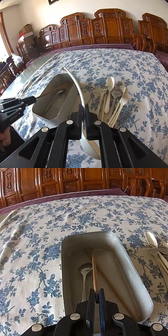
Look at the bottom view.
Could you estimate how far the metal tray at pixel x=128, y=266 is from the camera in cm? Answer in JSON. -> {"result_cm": 21.5}
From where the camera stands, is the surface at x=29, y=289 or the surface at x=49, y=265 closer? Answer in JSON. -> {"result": "surface at x=29, y=289"}
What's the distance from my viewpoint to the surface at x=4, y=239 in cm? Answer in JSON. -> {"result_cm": 39.9}
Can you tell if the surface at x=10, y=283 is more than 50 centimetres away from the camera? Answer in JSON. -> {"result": false}
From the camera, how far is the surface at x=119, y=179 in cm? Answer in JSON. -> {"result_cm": 115.1}
